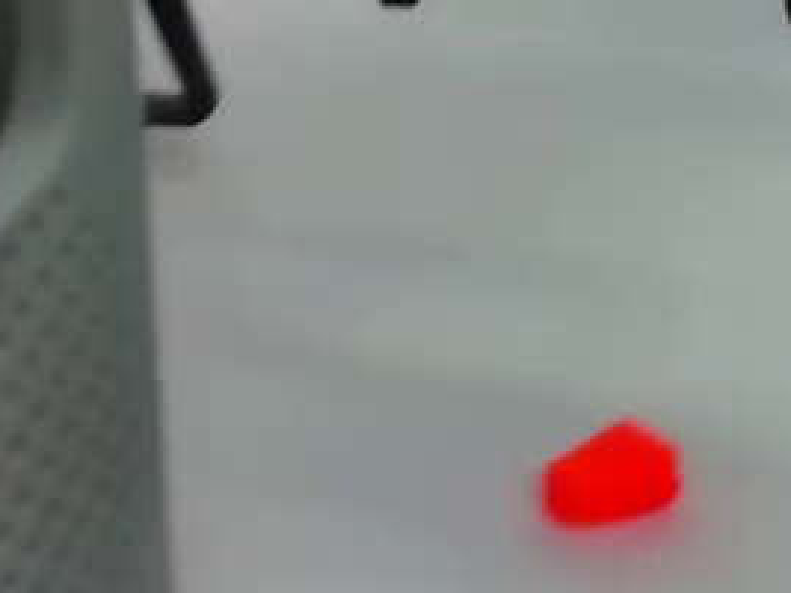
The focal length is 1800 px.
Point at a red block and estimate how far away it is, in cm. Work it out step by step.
Location: (617, 478)
Endpoints: (545, 512), (672, 449)
Apparent size = √((672 − 545)² + (512 − 449)²) = 142 px
Real size ≈ 3.7 cm
Depth = focal length × real size ÷ apparent size = 1800 × 3.7 ÷ 142 = 46.9 cm
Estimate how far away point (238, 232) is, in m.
0.581
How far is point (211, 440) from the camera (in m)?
0.483
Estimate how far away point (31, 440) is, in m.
0.302
